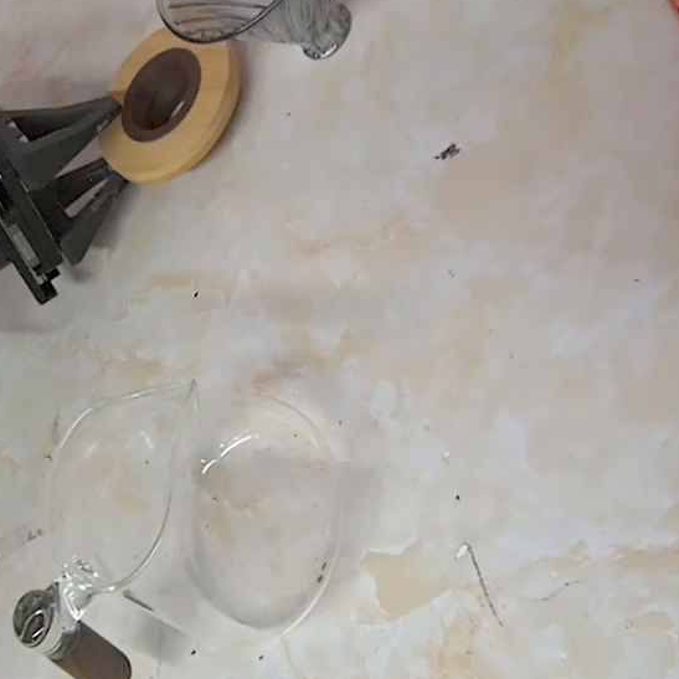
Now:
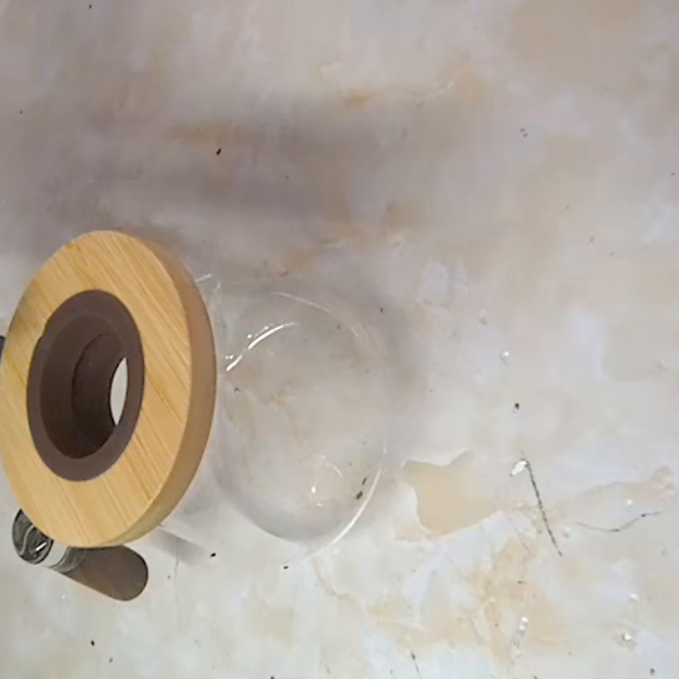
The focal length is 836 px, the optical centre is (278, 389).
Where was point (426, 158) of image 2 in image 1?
[373, 295]
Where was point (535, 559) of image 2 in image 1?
[480, 630]
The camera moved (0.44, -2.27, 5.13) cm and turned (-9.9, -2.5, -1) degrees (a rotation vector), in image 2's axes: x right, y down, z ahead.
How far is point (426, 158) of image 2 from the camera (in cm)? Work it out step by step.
Same point in image 1: (373, 295)
Lens distortion: small, but non-square pixels can throw off triangulation
Depth by eye ≈ 34.9 cm
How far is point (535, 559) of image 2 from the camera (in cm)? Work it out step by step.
Same point in image 1: (480, 630)
Lens distortion: small, but non-square pixels can throw off triangulation
Depth by eye ≈ 30.4 cm
